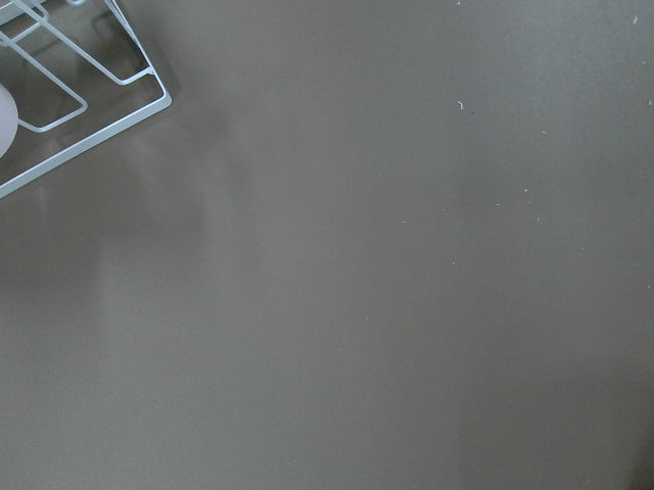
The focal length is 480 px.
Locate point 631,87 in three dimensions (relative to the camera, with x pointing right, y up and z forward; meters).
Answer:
(0.246, 0.130, 0.384)

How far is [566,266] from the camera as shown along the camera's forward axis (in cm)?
36.9

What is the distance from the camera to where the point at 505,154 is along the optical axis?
37.7cm

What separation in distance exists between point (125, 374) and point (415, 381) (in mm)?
218

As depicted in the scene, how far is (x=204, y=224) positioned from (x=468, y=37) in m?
0.26

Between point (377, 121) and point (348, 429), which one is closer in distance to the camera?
point (348, 429)

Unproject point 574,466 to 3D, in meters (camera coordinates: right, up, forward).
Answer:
(0.185, -0.164, 0.354)

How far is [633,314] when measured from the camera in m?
0.37

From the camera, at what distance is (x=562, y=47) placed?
387mm

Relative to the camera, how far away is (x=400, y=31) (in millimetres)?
386

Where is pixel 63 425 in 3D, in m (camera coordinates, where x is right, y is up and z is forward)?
(-0.196, -0.132, 0.352)

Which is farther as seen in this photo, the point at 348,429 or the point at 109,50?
the point at 109,50

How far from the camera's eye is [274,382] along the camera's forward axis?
1.172 feet

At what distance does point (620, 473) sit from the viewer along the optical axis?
1.164ft

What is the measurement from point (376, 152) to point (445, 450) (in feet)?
0.77

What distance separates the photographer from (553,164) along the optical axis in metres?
0.38

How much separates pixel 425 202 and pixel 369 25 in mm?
152

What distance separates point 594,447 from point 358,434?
7.01 inches

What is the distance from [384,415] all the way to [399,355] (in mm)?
46

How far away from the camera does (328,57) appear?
0.38 m
